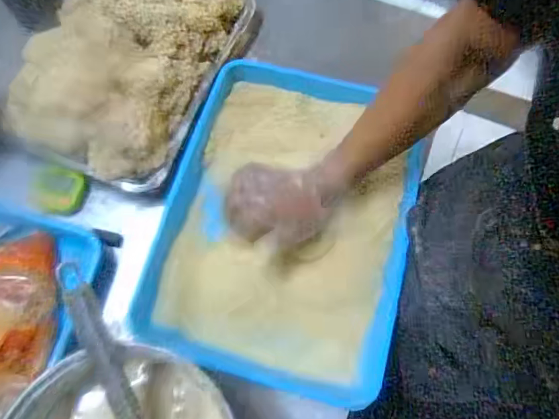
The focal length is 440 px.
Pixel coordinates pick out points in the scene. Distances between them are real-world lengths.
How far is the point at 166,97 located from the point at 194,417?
39.3 centimetres

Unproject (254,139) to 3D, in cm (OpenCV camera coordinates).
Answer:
(-3.6, -10.1, 62.0)

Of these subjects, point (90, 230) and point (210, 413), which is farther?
point (90, 230)

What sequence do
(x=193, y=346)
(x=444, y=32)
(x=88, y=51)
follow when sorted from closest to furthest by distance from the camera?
(x=444, y=32) → (x=193, y=346) → (x=88, y=51)

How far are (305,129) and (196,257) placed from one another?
239mm

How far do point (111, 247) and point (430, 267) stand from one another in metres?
0.40

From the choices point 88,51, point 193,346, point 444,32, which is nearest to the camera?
point 444,32

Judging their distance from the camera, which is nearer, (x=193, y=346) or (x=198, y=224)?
(x=193, y=346)

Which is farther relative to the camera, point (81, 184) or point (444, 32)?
point (81, 184)

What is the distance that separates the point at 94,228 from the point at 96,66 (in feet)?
0.70

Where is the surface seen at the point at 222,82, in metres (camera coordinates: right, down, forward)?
(-0.083, -0.186, 0.624)

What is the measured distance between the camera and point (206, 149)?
1.969 feet

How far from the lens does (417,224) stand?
20.15 inches

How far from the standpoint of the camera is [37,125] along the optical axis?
0.56m

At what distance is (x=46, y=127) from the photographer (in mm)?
558

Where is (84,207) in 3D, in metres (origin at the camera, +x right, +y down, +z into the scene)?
(-0.265, -0.003, 0.590)

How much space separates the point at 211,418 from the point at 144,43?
18.72 inches

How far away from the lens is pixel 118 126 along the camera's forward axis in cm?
55.3

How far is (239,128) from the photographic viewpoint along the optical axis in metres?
0.62

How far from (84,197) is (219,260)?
205 millimetres

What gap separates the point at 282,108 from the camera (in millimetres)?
638

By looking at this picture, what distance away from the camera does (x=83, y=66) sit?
1.845 ft

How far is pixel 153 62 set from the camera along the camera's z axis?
58.1cm
